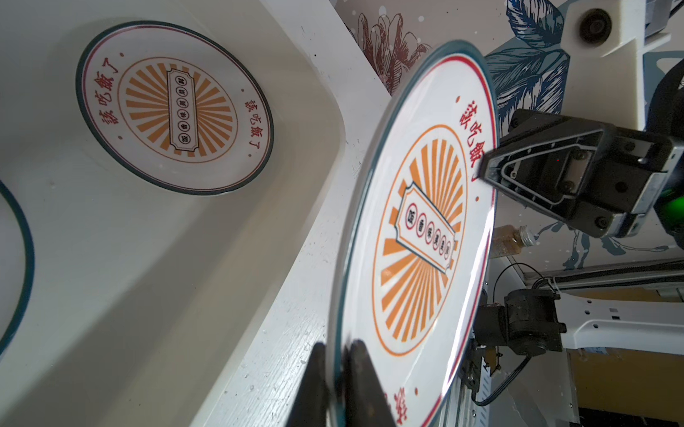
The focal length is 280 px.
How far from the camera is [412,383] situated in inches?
6.11

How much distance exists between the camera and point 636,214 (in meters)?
0.19

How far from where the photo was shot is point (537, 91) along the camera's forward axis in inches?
21.02

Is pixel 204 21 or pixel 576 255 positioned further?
pixel 576 255

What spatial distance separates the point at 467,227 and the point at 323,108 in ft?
0.70

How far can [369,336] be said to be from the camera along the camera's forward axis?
0.12m

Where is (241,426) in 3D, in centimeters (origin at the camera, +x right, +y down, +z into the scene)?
(-8.9, 17.5, 26.0)

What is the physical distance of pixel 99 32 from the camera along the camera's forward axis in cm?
25.0

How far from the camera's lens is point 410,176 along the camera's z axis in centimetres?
12.4

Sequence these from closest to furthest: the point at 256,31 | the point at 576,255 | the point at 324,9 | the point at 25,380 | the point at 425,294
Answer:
the point at 425,294, the point at 25,380, the point at 256,31, the point at 324,9, the point at 576,255

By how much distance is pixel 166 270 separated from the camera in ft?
0.81

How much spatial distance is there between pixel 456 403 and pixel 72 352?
0.49 metres

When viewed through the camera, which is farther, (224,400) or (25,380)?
(224,400)

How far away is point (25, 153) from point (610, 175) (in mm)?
415

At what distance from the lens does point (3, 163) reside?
7.59 inches

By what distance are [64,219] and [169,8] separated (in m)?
0.24

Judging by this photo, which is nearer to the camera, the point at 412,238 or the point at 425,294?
the point at 412,238

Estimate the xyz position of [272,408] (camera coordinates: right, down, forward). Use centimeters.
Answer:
(-6.7, 17.4, 28.2)

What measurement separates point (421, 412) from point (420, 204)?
10.6cm

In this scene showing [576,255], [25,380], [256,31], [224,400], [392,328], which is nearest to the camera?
[392,328]

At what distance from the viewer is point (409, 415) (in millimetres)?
149

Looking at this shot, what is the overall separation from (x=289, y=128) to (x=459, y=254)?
25.6 centimetres

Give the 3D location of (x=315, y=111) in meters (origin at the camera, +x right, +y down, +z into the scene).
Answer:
(-0.032, -0.117, 0.333)
